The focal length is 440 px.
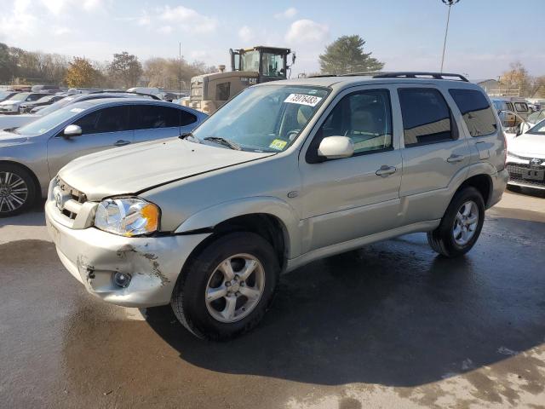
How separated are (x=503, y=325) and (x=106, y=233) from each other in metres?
3.08

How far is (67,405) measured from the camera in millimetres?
2494

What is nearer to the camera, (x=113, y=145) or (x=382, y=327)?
(x=382, y=327)

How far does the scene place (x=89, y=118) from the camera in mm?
6684

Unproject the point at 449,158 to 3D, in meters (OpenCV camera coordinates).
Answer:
(1.73, -0.45, 4.32)

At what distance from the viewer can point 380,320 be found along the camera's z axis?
3516mm

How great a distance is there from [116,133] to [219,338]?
4.73 meters

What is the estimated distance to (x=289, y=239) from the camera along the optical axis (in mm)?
3293

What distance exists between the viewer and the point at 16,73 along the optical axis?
209ft

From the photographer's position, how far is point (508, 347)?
3.20m

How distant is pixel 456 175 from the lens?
4.43 m

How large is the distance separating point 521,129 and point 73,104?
29.9 ft

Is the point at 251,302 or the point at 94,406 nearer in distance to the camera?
the point at 94,406

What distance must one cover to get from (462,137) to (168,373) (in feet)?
11.7

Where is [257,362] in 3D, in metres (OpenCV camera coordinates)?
(-0.10, 1.05, 2.93)

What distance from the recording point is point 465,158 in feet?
14.7

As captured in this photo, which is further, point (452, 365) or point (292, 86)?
point (292, 86)

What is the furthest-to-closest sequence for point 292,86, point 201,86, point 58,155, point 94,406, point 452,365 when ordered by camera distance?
1. point 201,86
2. point 58,155
3. point 292,86
4. point 452,365
5. point 94,406

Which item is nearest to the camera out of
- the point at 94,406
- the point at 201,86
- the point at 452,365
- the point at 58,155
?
the point at 94,406

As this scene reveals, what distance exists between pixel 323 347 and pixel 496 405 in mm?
1110

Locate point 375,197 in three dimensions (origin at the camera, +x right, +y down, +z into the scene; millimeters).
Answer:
(875, -62, 3758)

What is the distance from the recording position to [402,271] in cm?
454

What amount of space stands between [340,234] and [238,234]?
101 cm
